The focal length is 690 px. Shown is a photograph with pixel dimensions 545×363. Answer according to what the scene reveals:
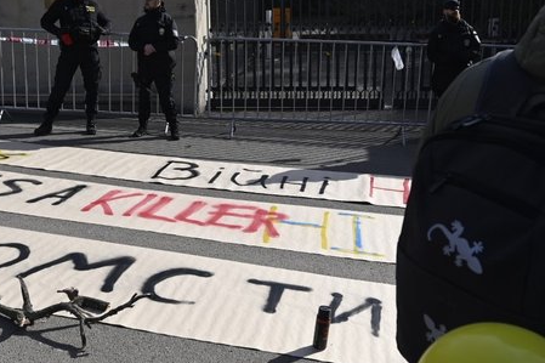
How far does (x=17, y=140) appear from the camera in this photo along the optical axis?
8321 mm

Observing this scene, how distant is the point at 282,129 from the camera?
10.2 m

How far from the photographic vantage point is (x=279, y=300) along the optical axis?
4199 mm

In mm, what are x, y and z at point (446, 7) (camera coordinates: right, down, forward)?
(2160, -2170, 8648)

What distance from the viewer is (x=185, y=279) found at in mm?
4381

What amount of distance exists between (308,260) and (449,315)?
340 centimetres

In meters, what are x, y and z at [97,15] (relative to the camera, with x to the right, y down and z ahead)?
(-2.20, -2.09, 8.52)

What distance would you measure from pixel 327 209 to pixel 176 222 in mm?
1409

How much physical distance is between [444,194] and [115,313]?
2772 millimetres

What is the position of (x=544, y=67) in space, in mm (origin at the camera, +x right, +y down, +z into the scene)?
(561, -236, 1442)

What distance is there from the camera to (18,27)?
11185 millimetres

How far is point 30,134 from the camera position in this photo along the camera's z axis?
28.7ft

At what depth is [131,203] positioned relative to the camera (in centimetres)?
591

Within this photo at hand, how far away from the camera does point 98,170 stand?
697cm

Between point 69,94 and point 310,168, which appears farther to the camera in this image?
point 69,94

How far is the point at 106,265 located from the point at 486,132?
352 centimetres

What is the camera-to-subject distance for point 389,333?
3882 mm

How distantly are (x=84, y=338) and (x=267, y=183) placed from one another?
140 inches

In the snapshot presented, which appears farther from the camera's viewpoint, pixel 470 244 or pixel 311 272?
pixel 311 272

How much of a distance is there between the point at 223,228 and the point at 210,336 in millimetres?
1797

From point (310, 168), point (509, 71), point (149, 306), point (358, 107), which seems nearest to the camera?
point (509, 71)

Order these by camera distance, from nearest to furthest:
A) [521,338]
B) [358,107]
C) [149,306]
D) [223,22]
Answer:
[521,338], [149,306], [358,107], [223,22]

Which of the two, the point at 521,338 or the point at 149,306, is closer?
the point at 521,338
